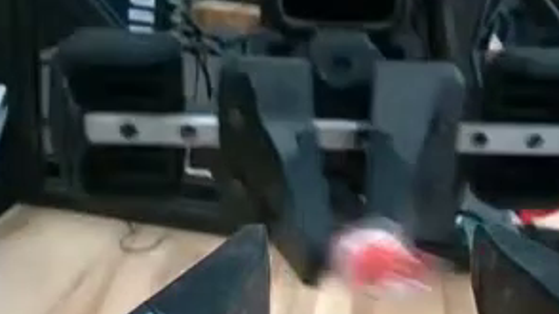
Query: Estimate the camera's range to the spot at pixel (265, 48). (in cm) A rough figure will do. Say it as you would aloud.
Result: Twenty-two centimetres.
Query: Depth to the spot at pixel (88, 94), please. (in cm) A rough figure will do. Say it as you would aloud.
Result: Twenty-one centimetres.
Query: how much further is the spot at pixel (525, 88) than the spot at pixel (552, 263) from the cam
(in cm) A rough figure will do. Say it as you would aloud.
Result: Twelve centimetres.
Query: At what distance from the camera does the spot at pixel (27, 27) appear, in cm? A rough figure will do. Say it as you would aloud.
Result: Fifty centimetres.
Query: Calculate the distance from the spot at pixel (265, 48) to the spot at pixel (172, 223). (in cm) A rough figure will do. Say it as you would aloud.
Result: Thirty-six centimetres.
